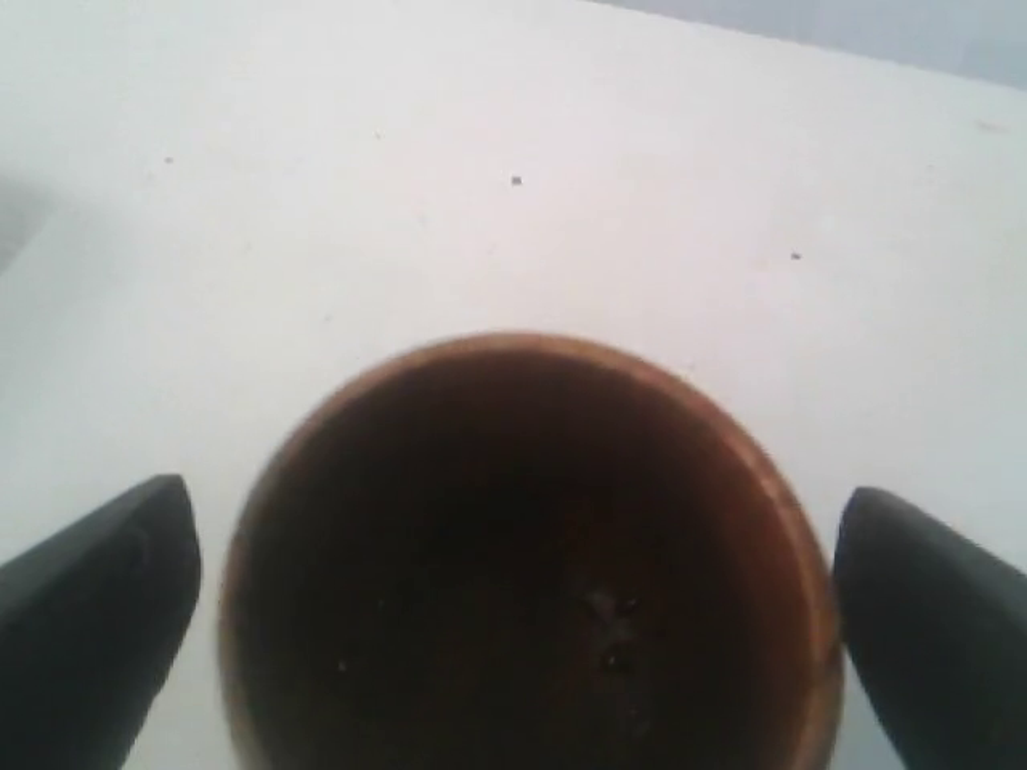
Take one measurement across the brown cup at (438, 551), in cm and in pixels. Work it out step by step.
True size ≈ 6.8 cm
Endpoints: (230, 551), (819, 551)
Size in pixels = 819 - 230 = 589 px
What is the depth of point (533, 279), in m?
0.209
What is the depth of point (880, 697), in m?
0.108
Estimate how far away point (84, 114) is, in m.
0.241
